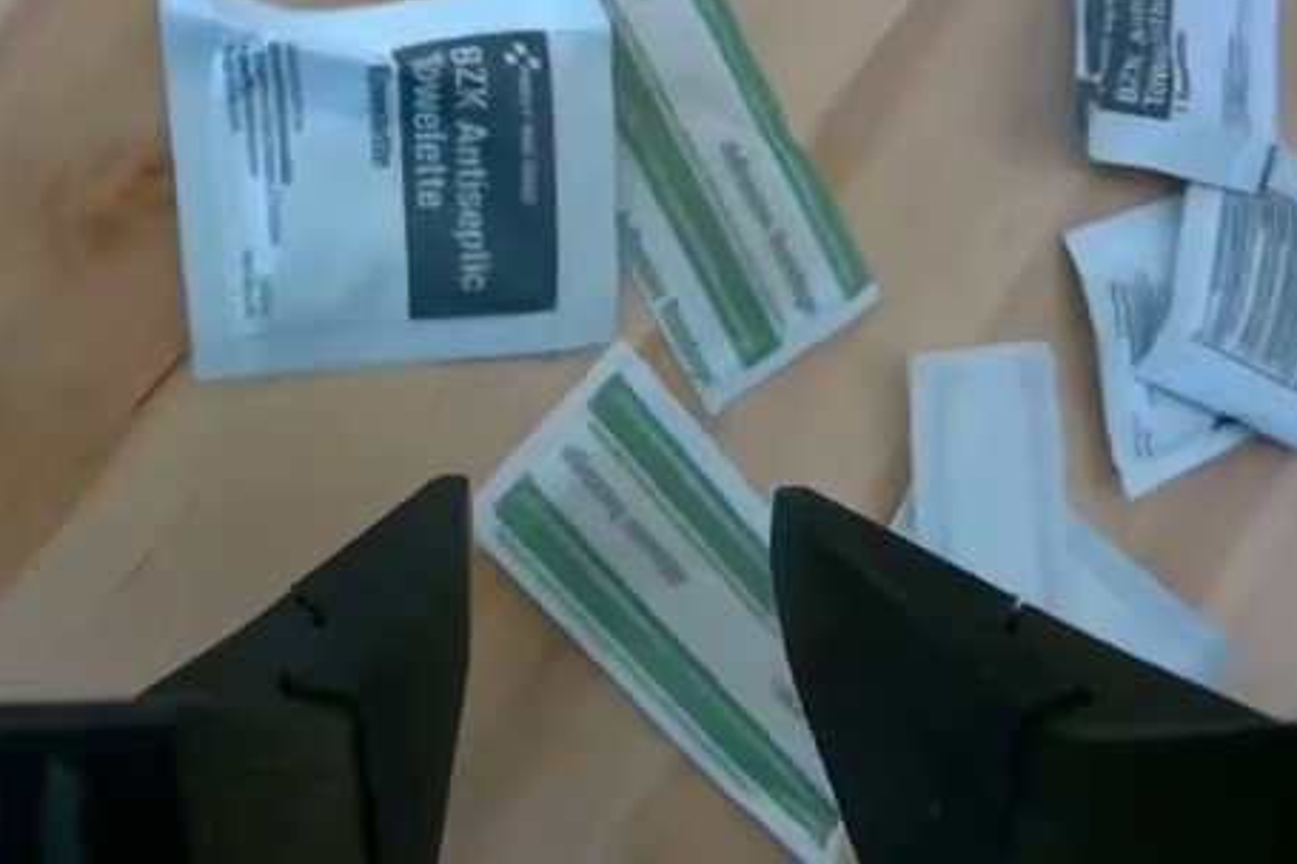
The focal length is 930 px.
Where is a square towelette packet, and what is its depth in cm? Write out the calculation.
Position in the image: (389, 166)
Endpoints: (176, 174), (613, 137)
Size in pixels = √((613 - 176)² + (174 - 137)²) = 439 px
Real size ≈ 5.6 cm
Depth = focal length × real size / size in pixels = 930 × 5.6 / 439 = 11.9 cm
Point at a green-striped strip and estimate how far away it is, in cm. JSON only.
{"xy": [645, 526], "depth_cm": 13.5}
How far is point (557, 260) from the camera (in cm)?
12.5
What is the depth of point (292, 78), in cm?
11.2
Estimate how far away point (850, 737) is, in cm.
8.6
